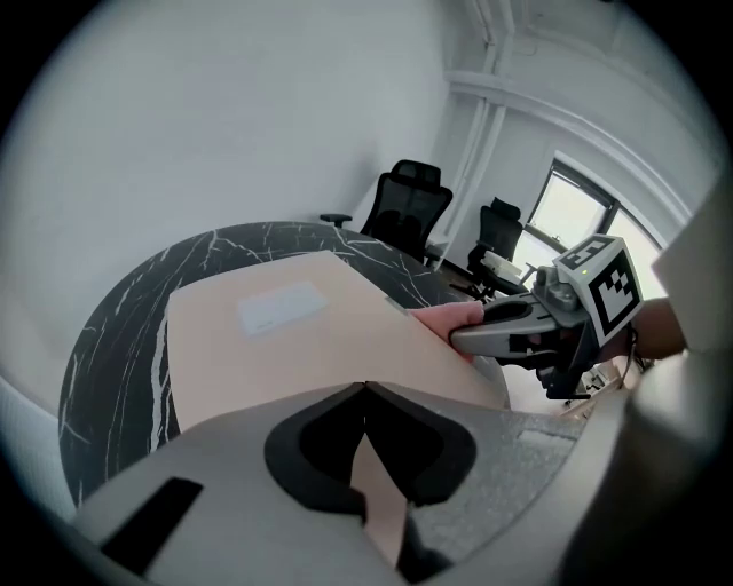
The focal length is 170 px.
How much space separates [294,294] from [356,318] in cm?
7.5

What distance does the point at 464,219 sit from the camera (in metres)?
1.692

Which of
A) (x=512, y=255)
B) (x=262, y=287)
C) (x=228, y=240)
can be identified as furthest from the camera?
(x=512, y=255)

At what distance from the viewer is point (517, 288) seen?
1.189 meters

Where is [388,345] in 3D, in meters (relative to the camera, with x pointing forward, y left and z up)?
(0.162, -0.022, -0.048)

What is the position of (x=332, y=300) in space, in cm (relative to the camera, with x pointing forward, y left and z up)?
(19.4, 3.8, -0.6)

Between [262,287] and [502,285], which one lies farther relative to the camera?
[502,285]

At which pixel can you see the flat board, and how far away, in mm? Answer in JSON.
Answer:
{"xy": [288, 345], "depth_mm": 139}

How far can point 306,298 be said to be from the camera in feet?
0.615

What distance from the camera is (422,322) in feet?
0.641

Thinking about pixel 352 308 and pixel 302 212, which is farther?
pixel 302 212

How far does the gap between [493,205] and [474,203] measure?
0.657ft

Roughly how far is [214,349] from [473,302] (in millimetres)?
256

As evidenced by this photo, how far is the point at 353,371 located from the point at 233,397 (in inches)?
3.70

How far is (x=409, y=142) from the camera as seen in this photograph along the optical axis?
1.132 meters

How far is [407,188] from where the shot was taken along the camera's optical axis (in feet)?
3.477

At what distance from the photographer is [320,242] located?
17.25 inches

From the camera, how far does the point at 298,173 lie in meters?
0.719
